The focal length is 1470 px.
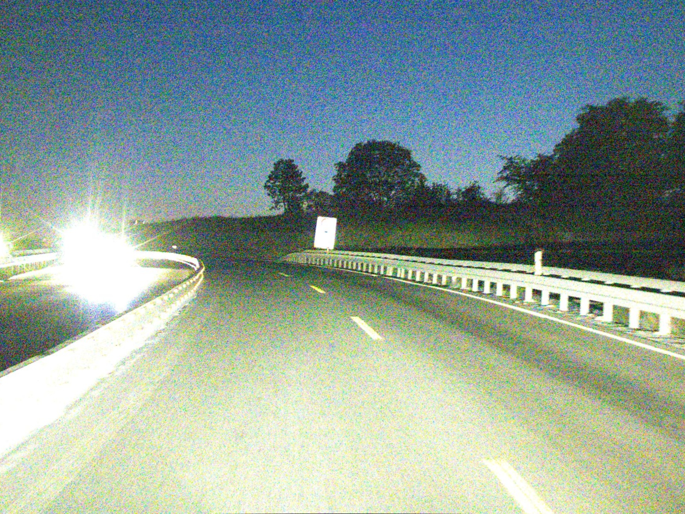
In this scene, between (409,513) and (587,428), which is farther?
(587,428)

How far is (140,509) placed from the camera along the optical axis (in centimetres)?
824

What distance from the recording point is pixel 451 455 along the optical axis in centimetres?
1036

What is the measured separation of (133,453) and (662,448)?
12.7 ft

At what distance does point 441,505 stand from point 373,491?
1.59 feet

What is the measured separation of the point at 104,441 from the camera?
35.9ft

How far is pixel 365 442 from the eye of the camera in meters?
10.9

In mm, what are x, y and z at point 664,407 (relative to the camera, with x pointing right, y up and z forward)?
(2941, -1371, 13417)

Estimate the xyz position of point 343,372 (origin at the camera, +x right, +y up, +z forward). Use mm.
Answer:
(13, -1287, 16468)

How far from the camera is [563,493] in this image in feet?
29.3

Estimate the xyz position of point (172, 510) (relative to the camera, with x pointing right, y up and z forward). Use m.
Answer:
(-0.94, -1.39, 8.10)

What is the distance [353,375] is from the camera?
16.2 m

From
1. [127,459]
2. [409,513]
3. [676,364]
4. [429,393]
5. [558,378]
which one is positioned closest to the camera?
[409,513]

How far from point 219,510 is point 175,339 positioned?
529 inches

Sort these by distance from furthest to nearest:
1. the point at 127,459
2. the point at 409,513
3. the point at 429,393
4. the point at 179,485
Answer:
the point at 429,393 → the point at 127,459 → the point at 179,485 → the point at 409,513

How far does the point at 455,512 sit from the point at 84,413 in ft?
17.0

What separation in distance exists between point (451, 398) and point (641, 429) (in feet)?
8.20

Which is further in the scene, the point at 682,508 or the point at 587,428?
the point at 587,428

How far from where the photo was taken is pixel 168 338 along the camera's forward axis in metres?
21.4

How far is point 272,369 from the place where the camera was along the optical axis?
16.8m

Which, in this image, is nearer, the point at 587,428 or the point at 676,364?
the point at 587,428

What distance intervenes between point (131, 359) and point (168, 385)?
7.63 ft

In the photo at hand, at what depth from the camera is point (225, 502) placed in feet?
27.5
